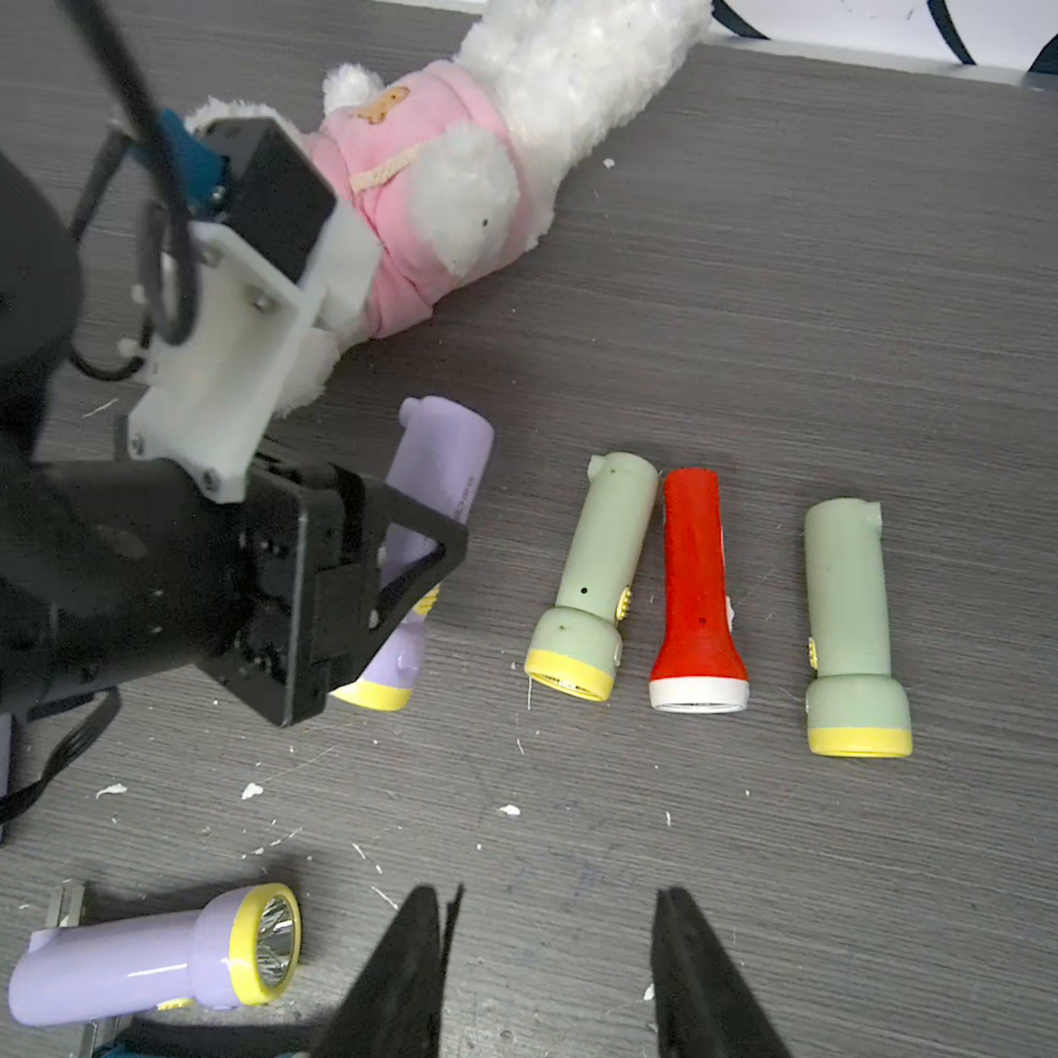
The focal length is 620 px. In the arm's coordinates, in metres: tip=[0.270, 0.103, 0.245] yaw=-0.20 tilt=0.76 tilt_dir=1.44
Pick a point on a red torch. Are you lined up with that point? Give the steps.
Red torch: at (697, 677)
Where the gripper would land if lowered vertically: (593, 809)
Offset right in the picture: about 0.049 m
Offset up in the picture: about 0.057 m
Picture right, in the arm's axes = (cos(yaw), sin(yaw)) = (cos(-0.20), sin(-0.20)) = (0.980, -0.199)
Picture up, in the arm's axes = (-sin(yaw), cos(yaw)) = (0.199, 0.980)
Move = offset right * picture right + offset up * picture up = 0.049 * (0.980, -0.199) + 0.057 * (0.199, 0.980) = (0.059, 0.046) m
New position = tip + move = (0.270, 0.103) + (0.059, 0.046) = (0.329, 0.149) m
Length of the move = sqrt(0.059^2 + 0.046^2) = 0.075 m
Lined up (within 0.02 m)? 0.075 >= 0.02, so no
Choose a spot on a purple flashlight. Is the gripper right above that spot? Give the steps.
Purple flashlight: at (215, 955)
Where the gripper would land if lowered vertically: (593, 809)
Offset right in the picture: about -0.163 m
Offset up in the picture: about -0.056 m
Picture right, in the arm's axes = (cos(yaw), sin(yaw)) = (cos(-0.20), sin(-0.20)) = (0.980, -0.199)
Picture up, in the arm's axes = (-sin(yaw), cos(yaw)) = (0.199, 0.980)
Move = offset right * picture right + offset up * picture up = -0.163 * (0.980, -0.199) + (-0.056) * (0.199, 0.980) = (-0.171, -0.022) m
New position = tip + move = (0.270, 0.103) + (-0.171, -0.022) = (0.099, 0.081) m
Length of the move = sqrt((-0.171)^2 + (-0.022)^2) = 0.172 m
Lined up (within 0.02 m)? 0.172 >= 0.02, so no
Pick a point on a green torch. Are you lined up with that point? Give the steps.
Green torch: at (857, 704)
Where the gripper would land if lowered vertically: (593, 809)
Offset right in the picture: about 0.122 m
Offset up in the picture: about 0.046 m
Picture right, in the arm's axes = (cos(yaw), sin(yaw)) = (cos(-0.20), sin(-0.20)) = (0.980, -0.199)
Picture up, in the arm's axes = (-sin(yaw), cos(yaw)) = (0.199, 0.980)
Move = offset right * picture right + offset up * picture up = 0.122 * (0.980, -0.199) + 0.046 * (0.199, 0.980) = (0.129, 0.021) m
New position = tip + move = (0.270, 0.103) + (0.129, 0.021) = (0.399, 0.124) m
Length of the move = sqrt(0.129^2 + 0.021^2) = 0.131 m
Lined up (within 0.02 m)? 0.131 >= 0.02, so no
